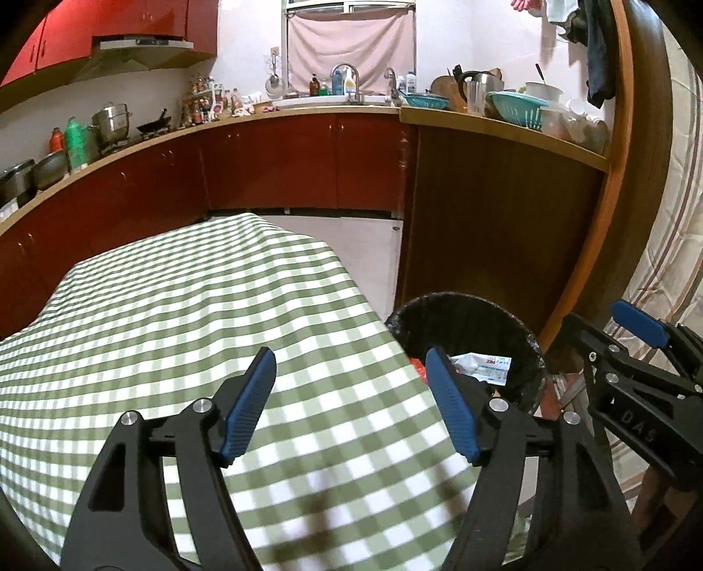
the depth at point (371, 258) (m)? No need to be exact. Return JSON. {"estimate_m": 1.45}
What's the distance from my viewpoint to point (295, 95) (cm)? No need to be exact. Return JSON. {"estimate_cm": 182}
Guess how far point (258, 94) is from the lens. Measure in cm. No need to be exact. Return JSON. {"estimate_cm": 173}
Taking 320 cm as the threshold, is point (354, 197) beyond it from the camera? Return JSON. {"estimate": false}
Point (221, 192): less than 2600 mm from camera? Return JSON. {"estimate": true}
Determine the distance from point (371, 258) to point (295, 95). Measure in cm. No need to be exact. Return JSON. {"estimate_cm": 159}
